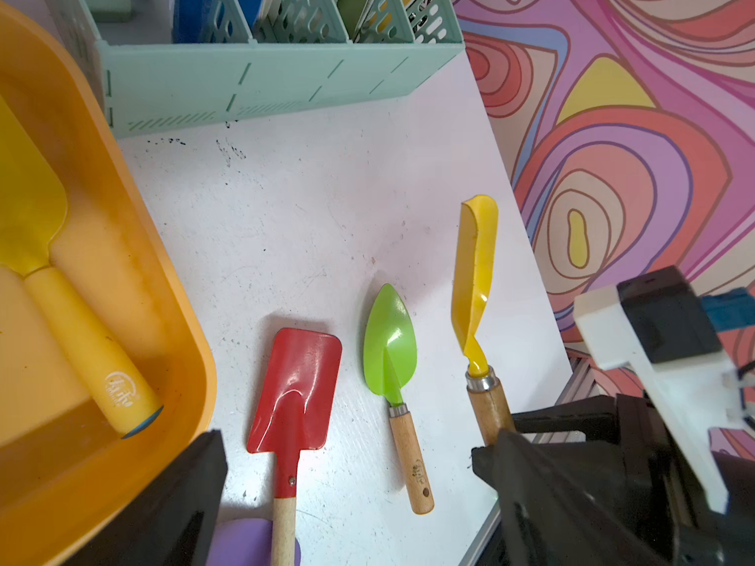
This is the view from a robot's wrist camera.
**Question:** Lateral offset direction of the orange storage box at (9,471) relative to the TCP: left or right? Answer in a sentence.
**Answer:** To line up with the orange storage box at (9,471), the gripper must shift left.

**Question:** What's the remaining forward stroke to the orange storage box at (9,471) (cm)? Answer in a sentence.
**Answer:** The remaining forward travel before the fingers are even with the orange storage box at (9,471) is 5.0 cm.

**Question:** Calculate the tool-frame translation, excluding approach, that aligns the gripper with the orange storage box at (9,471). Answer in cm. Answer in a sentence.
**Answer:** Move the gripper 18.7 cm to the left and 8.7 cm down.

